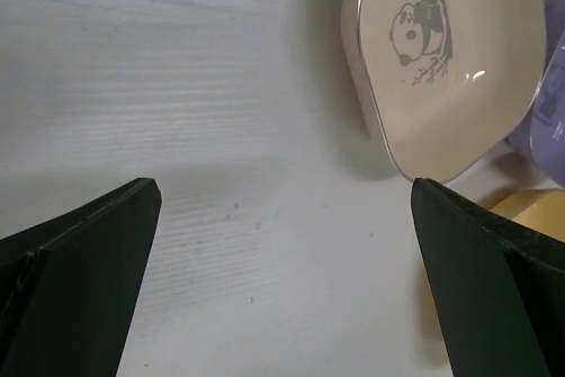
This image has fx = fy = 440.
Operator: How far in front of the tool tip does the cream plate at (444, 7) sit along the approach axis, ignoring sideways offset?
Robot: 14.6 cm
Operator: lateral delta fingertips to the cream plate at (444, 7)
Robot: 9.3 cm to the right
